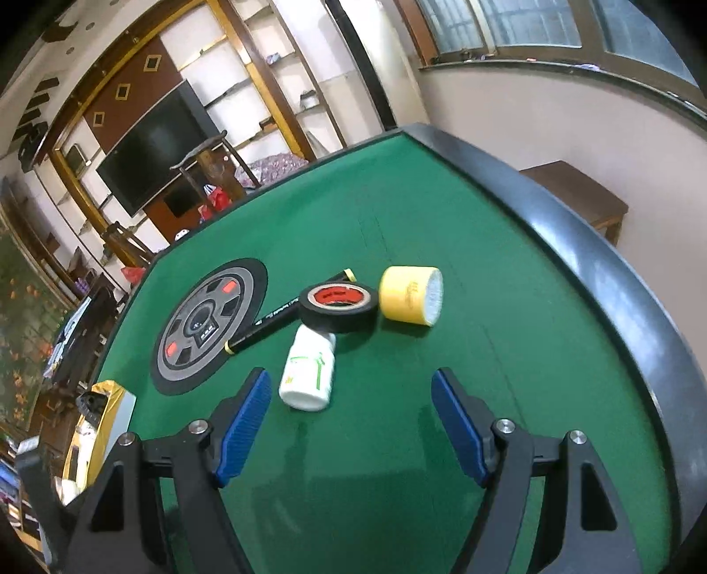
* **the point at (283, 490) distance to camera:** 14.6cm
* **depth reading for the point at (375, 394):** 17.4cm
* **the point at (456, 271) or the point at (334, 131) nearer camera:** the point at (456, 271)
* **depth reading for the point at (541, 467):** 5.7cm
